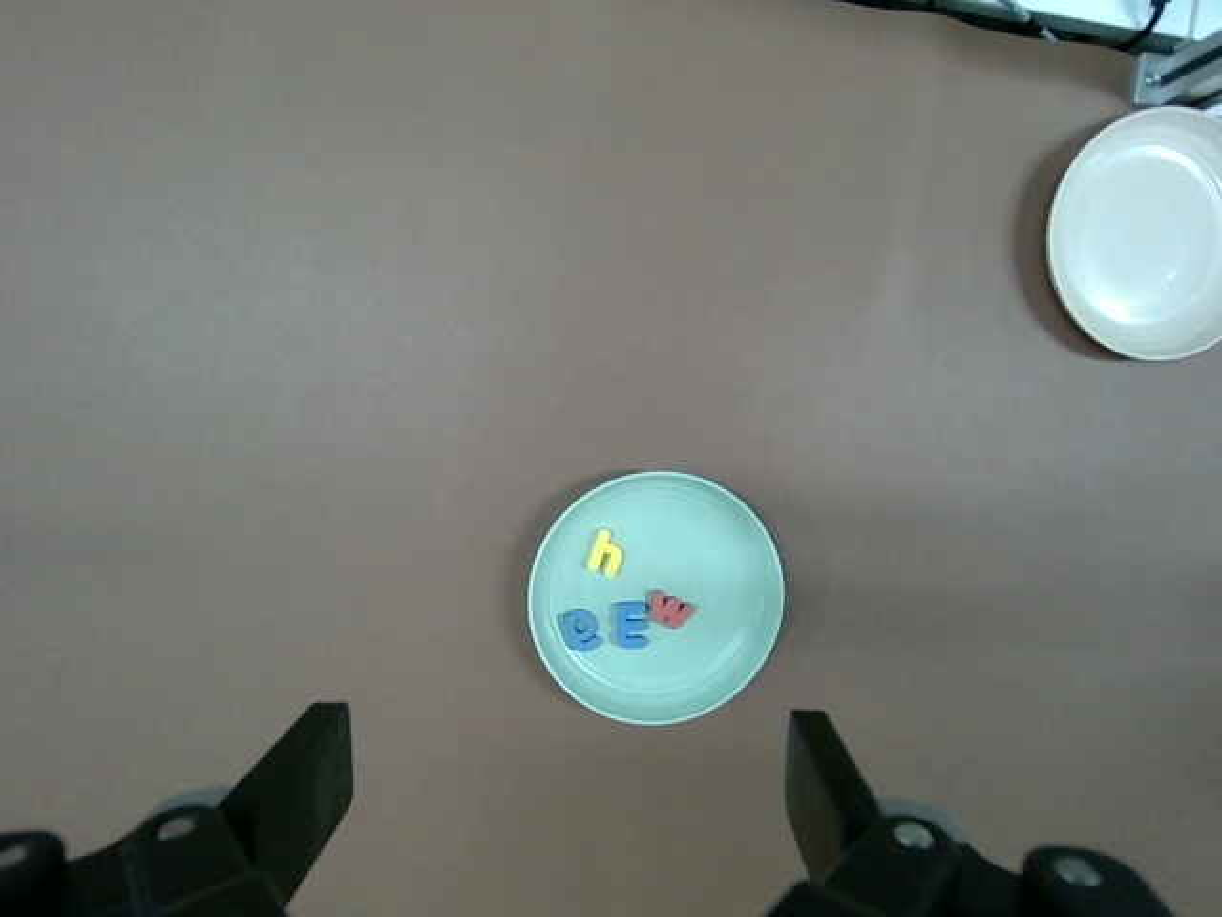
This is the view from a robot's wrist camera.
Determine whether the plate near (x=684, y=539) is wider than 10 centimetres. (yes/no)
Yes
